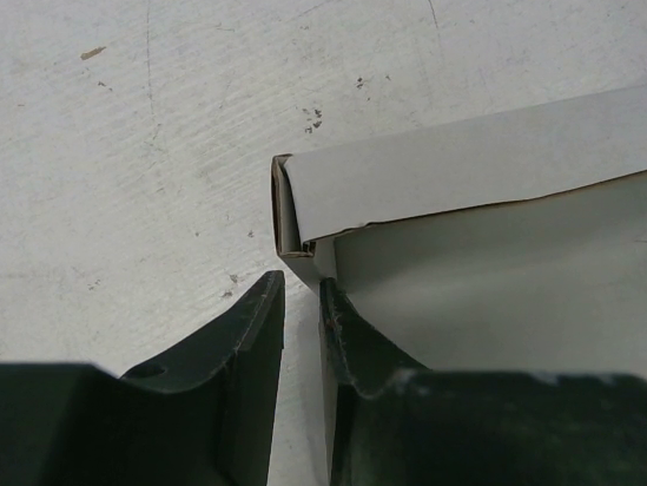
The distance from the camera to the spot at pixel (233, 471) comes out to 0.072 metres.
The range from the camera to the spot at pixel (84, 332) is 0.193 metres.
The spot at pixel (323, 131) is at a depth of 0.198 metres.
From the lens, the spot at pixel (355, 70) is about 0.201 metres away.
